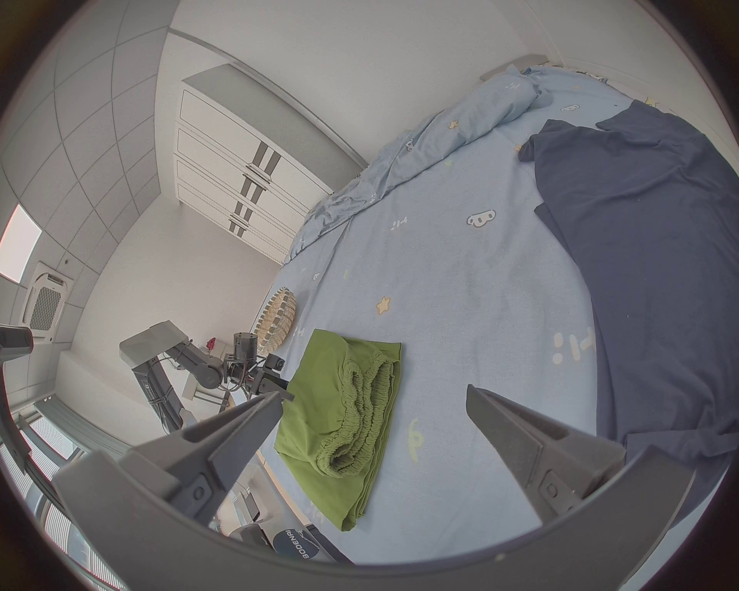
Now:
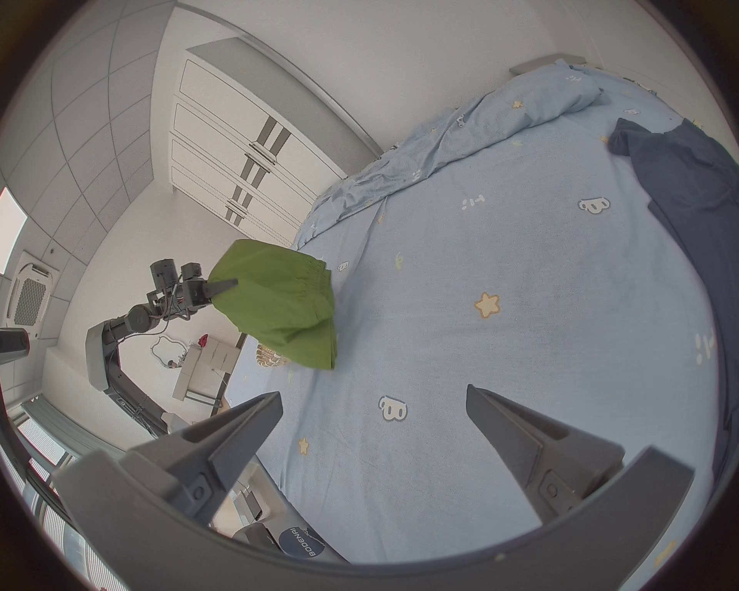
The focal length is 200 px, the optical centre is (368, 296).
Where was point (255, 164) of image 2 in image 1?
[253, 183]
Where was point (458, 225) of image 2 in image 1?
[384, 244]
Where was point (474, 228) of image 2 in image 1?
[393, 246]
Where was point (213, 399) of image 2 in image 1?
[220, 399]
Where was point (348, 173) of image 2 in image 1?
[333, 189]
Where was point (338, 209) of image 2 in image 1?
[319, 225]
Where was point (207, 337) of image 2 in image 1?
[214, 340]
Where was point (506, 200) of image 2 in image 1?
[419, 221]
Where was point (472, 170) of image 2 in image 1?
[409, 193]
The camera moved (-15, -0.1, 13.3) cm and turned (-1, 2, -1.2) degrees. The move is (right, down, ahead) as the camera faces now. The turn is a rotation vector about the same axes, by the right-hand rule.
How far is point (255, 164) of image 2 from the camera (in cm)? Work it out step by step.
Match in image 1: (253, 183)
Lens distortion: too large to triangulate
Estimated depth ≈ 123.4 cm
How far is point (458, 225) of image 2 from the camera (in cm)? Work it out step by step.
Match in image 1: (384, 244)
Lens distortion: too large to triangulate
Estimated depth ≈ 36.1 cm
